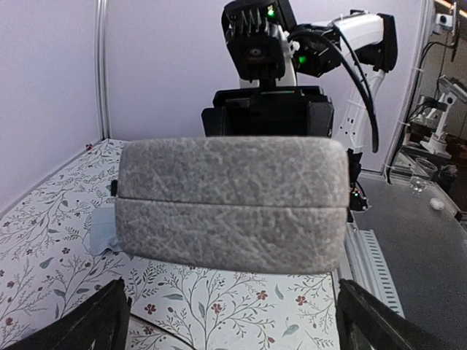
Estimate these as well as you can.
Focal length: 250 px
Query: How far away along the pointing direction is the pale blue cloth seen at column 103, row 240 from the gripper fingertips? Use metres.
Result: ~0.250 m
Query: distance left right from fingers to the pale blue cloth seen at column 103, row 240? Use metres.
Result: Left by 0.239 m
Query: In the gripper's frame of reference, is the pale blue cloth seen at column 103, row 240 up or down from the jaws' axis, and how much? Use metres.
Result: Down by 0.203 m
